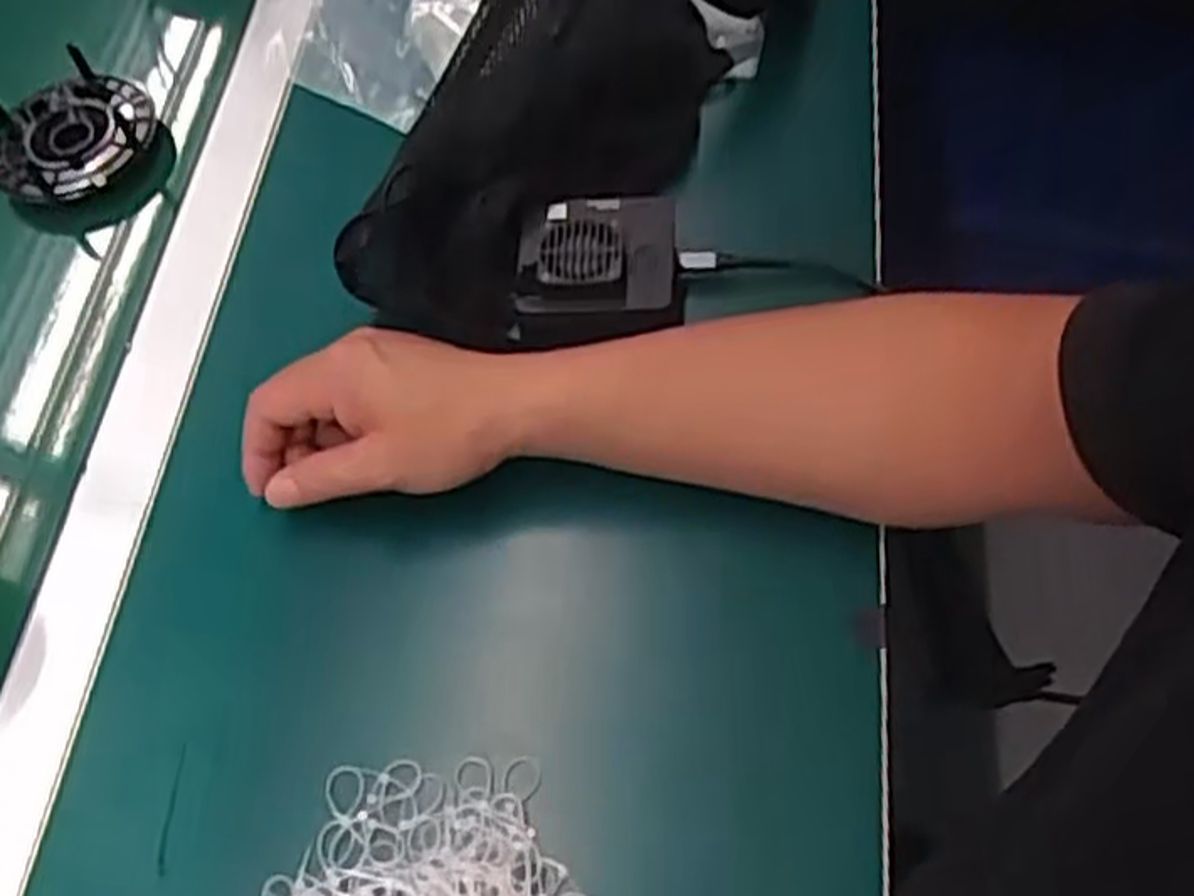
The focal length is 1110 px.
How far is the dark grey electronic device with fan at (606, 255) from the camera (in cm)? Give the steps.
Endpoints: (518, 255), (677, 255)
Physical size ≈ 7.9 cm
Size in the image = 677 - 518 = 159 px
Distance = focal length · physical size / size in the image = 1110 · 7.9 / 159 = 55.2 cm
